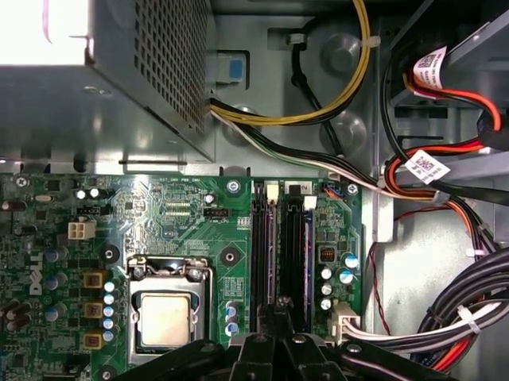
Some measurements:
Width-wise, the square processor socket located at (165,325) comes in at 3.1 cm.
